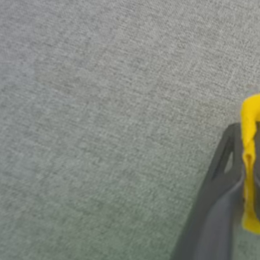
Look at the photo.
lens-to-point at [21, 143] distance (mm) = 129
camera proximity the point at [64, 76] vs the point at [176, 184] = point at [176, 184]
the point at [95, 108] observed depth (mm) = 129
